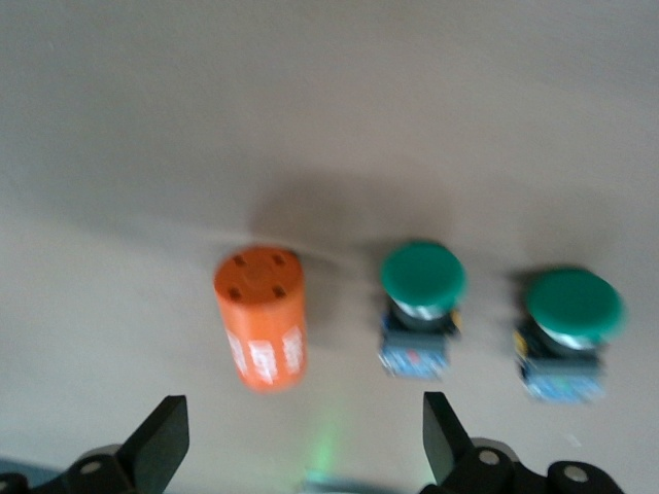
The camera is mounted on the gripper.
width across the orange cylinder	0.041 metres
